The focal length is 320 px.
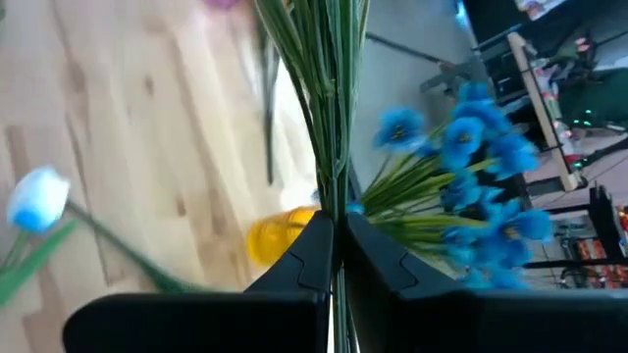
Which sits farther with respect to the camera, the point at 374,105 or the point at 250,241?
the point at 374,105

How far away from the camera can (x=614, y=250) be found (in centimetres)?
236.7

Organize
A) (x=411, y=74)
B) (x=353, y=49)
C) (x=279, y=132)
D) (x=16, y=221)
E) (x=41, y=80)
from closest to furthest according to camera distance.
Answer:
(x=353, y=49) < (x=16, y=221) < (x=41, y=80) < (x=279, y=132) < (x=411, y=74)

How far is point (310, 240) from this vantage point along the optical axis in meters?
0.081

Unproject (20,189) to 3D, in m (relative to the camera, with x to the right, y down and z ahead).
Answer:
(-0.235, 0.013, 0.253)

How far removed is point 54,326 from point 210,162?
209mm

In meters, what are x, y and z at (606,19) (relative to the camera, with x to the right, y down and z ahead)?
(2.969, -1.551, 3.180)

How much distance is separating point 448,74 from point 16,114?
319.0 centimetres

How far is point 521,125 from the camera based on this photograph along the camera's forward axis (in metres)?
2.569

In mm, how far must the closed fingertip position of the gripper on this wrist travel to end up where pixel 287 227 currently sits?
252

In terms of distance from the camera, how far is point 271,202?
1.420ft

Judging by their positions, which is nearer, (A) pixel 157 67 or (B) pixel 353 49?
(B) pixel 353 49

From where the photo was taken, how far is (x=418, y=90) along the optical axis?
2891 millimetres

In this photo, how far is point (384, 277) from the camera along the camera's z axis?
6.4 cm

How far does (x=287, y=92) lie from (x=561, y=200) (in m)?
2.972

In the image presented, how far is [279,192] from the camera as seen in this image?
445mm

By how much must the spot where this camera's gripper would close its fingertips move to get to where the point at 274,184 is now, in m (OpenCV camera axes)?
(-0.063, -0.003, 0.334)

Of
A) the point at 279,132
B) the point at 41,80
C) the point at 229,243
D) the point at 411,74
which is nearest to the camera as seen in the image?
the point at 41,80

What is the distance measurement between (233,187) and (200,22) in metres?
0.235

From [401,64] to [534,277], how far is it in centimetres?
243.1

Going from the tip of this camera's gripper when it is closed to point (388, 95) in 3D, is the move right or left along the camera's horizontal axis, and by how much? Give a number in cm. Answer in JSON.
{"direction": "right", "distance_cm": 58.0}

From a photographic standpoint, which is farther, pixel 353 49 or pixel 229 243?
pixel 229 243

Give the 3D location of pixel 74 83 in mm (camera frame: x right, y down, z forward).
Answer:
(-234, -88, 310)

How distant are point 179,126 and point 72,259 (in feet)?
0.563

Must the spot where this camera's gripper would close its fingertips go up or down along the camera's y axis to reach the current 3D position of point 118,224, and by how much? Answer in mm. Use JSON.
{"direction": "down", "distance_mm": 30}

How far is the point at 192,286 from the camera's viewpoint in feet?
1.095

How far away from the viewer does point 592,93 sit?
8.132ft
